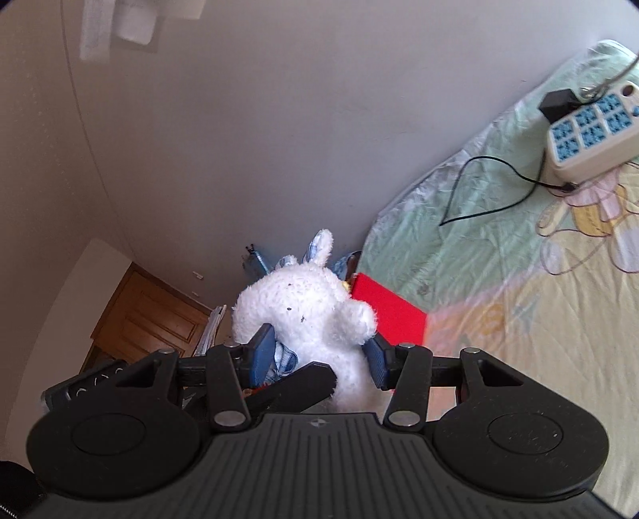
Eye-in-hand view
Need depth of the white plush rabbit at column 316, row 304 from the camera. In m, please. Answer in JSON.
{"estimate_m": 0.14}
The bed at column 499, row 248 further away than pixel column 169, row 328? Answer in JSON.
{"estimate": false}
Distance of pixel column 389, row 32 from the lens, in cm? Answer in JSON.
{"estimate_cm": 41}
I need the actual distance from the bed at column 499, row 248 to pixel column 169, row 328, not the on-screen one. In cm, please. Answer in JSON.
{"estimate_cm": 276}
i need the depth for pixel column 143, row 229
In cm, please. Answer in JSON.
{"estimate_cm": 166}
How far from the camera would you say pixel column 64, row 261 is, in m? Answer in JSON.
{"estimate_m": 2.06}
